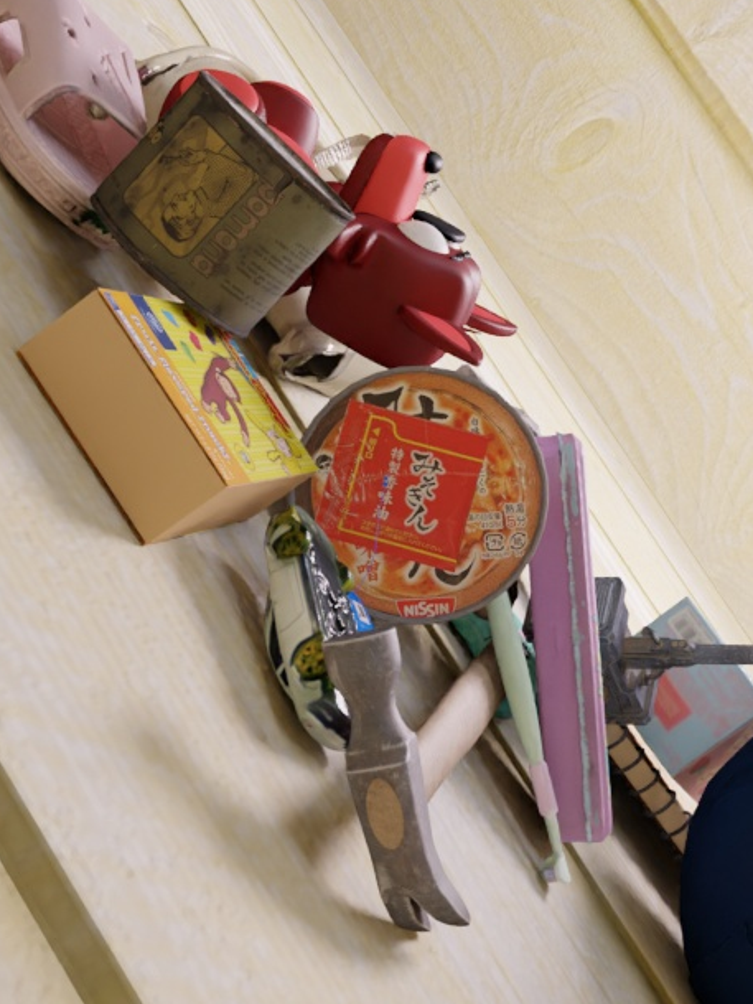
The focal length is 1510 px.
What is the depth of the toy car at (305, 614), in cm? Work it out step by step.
Opposite edges: (310, 521), (310, 737)
Physical span: about 8.7 cm
Apparent span = 737 - 521 = 216 px
Depth = focal length * physical span / apparent span = 1510 * 8.7 / 216 = 60.8 cm
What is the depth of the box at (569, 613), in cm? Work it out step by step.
Opposite edges: (551, 434), (579, 844)
Physical span: about 21.7 cm
Apparent span = sqrt((579 - 551)^2 + (844 - 434)^2) = 411 px
Depth = focal length * physical span / apparent span = 1510 * 21.7 / 411 = 79.7 cm
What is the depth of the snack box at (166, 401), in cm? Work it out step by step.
Opposite edges: (92, 292), (243, 521)
Physical span: about 11.2 cm
Apparent span = sqrt((243 - 92)^2 + (521 - 292)^2) = 274 px
Depth = focal length * physical span / apparent span = 1510 * 11.2 / 274 = 61.7 cm
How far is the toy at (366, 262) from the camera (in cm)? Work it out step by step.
Opposite edges: (217, 69), (417, 367)
Physical span: about 18.5 cm
Apparent span = sqrt((417 - 217)^2 + (367 - 69)^2) = 359 px
Depth = focal length * physical span / apparent span = 1510 * 18.5 / 359 = 77.8 cm
